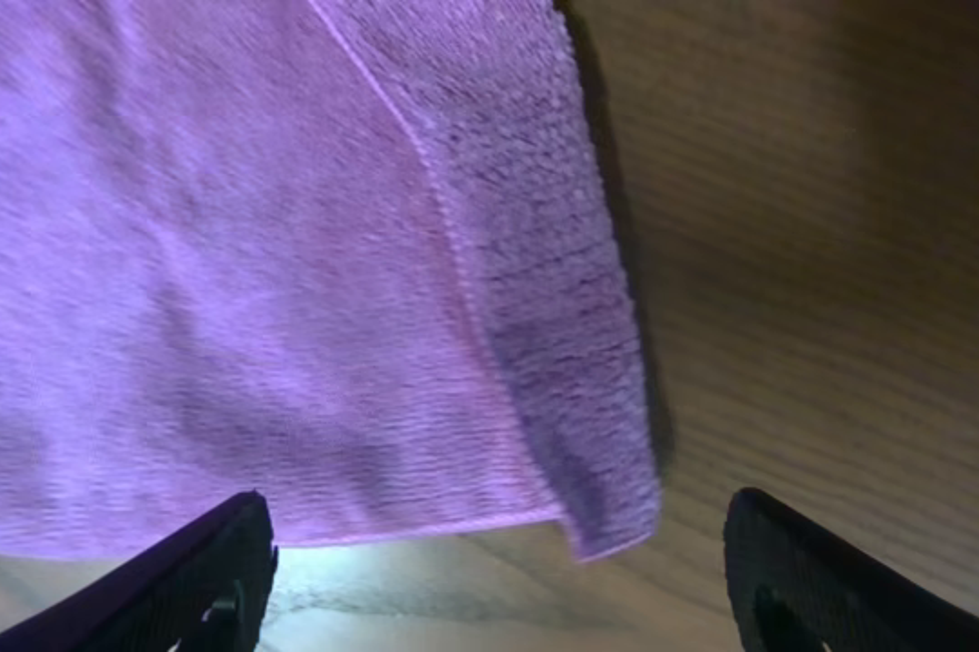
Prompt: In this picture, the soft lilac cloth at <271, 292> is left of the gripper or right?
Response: left

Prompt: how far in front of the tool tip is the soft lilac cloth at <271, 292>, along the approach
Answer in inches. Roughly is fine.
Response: 3

